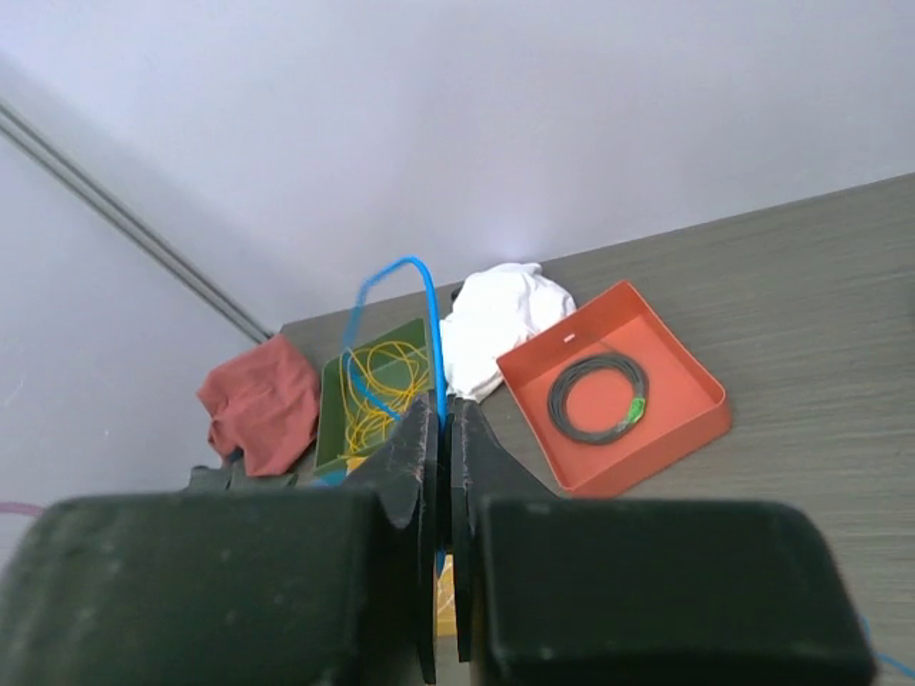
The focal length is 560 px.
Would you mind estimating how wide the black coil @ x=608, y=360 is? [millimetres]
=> That'd be about 114 millimetres.
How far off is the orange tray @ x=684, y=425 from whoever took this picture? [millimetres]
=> 523 millimetres.
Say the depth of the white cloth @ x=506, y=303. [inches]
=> Roughly 28.7 inches.
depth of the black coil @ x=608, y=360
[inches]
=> Somewhere near 26.3 inches.
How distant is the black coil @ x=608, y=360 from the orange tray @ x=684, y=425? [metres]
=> Estimated: 0.158 metres.
